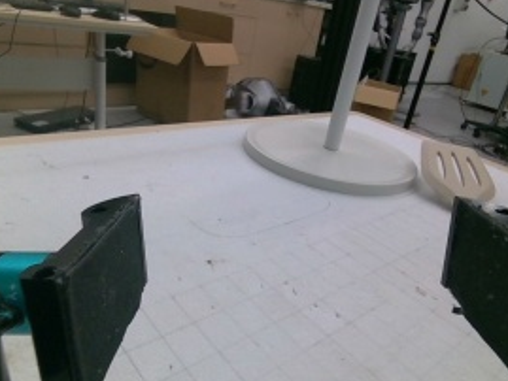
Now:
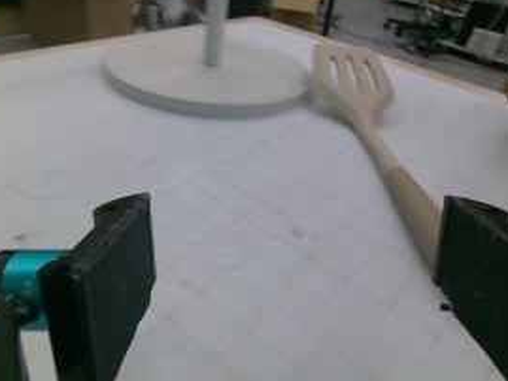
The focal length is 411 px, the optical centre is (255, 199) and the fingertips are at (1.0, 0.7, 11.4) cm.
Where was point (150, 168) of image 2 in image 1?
[294, 225]
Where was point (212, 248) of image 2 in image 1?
[353, 291]
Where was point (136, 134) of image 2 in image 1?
[279, 198]
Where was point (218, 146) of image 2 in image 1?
[344, 215]
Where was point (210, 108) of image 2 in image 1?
[335, 184]
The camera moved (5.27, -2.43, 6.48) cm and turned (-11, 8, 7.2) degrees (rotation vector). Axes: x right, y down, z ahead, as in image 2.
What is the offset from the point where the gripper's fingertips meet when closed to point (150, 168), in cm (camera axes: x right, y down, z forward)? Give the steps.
Match in image 1: (294, 225)
Lens distortion: small
With the camera's turn undone = (294, 225) rotated by (11, -8, -7.2) degrees = (234, 144)
Disparity in x = 234 - 150 = 84 px
Pixels from centre = 234 - 255 = -21 px
Depth = (focal length * move right - pixels from centre * move ahead) / disparity = (411 * 5.27 - (-21) * 6.48) / 84 = (2165.97 - (-136.08)) / 84 = 2302.05 / 84 = 27.4 cm
Right of the camera = (x - centre x) * depth / focal length = (150 - 255) * 27.4 / 411 = -7.0 cm
Down from the camera = (y - centre y) * depth / focal length = (168 - 199) * 27.4 / 411 = -2.1 cm
From the fingertips = (right, down, depth) - fingertips = (-7.0, -2.1, 27.4) - (1.0, 0.7, 11.4) = (-8.0, -2.8, 16.0) cm
Would closing now pinch that exact spot? no
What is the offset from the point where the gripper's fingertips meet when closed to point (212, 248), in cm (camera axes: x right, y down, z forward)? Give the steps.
Match in image 1: (353, 291)
Lens distortion: small
With the camera's turn undone = (353, 291) rotated by (11, -8, -7.2) degrees = (298, 201)
Disparity in x = 298 - 212 = 86 px
Pixels from centre = 298 - 255 = 43 px
Depth = (focal length * move right - pixels from centre * move ahead) / disparity = (411 * 5.27 - 43 * 6.48) / 86 = (2165.97 - 278.64) / 86 = 1887.33 / 86 = 21.9 cm
Right of the camera = (x - centre x) * depth / focal length = (212 - 255) * 21.9 / 411 = -2.3 cm
Down from the camera = (y - centre y) * depth / focal length = (248 - 199) * 21.9 / 411 = 2.6 cm
From the fingertips = (right, down, depth) - fingertips = (-2.3, 2.6, 21.9) - (1.0, 0.7, 11.4) = (-3.3, 1.9, 10.5) cm
Would closing now pinch that exact spot? no
